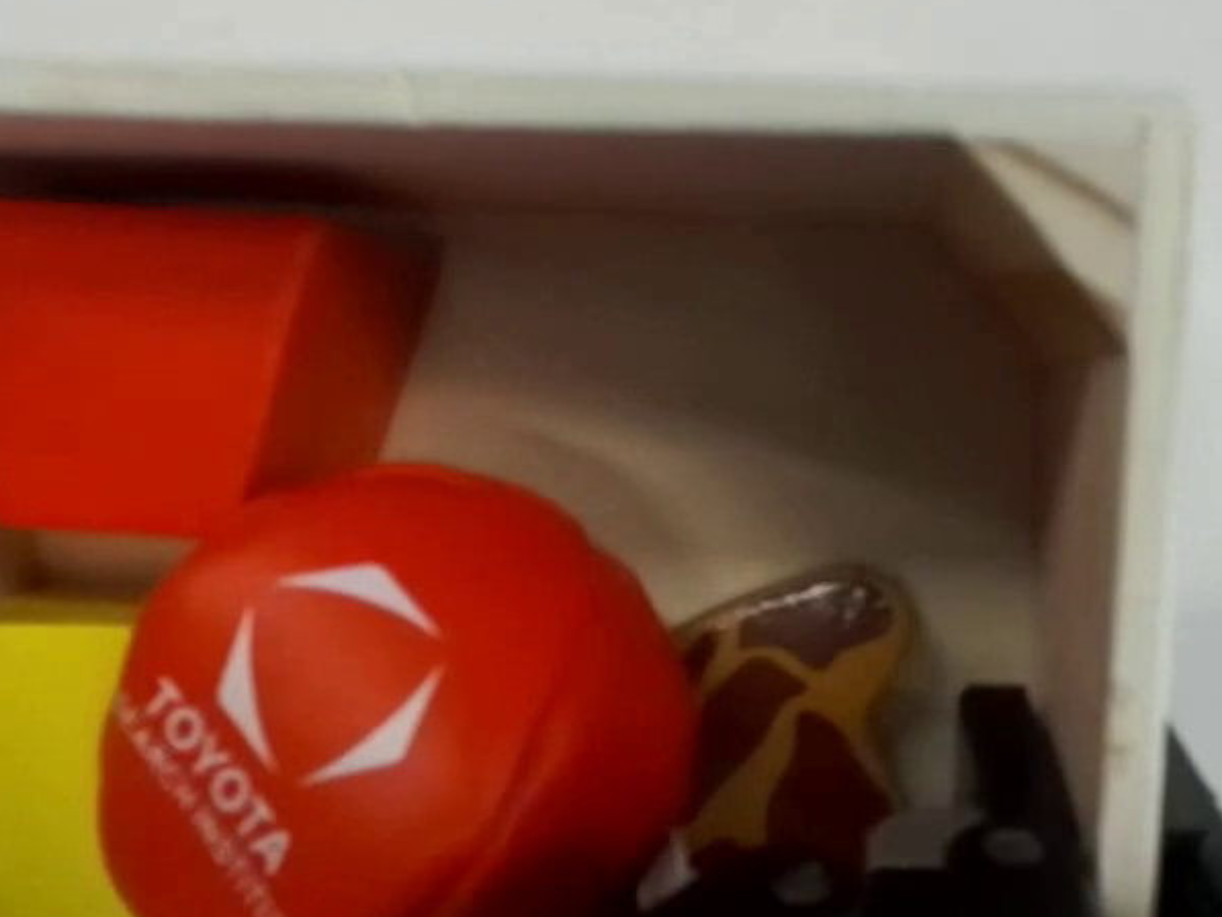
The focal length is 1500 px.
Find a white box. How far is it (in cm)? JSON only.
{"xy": [799, 338], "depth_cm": 17.5}
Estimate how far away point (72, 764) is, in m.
0.161
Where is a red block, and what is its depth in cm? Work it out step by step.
Pixel: (170, 342)
Edges: (152, 533), (168, 208)
Apparent size = √((168 - 152)² + (533 - 208)²) = 325 px
Real size ≈ 3.2 cm
Depth = focal length · real size / apparent size = 1500 · 3.2 / 325 = 14.8 cm
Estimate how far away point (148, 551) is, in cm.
17.8
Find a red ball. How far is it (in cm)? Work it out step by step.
Pixel: (400, 731)
Edges: (119, 887), (651, 609)
Apparent size = √((651 - 119)² + (887 - 609)²) = 600 px
Real size ≈ 5.8 cm
Depth = focal length · real size / apparent size = 1500 · 5.8 / 600 = 14.5 cm
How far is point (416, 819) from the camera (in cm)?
13.5
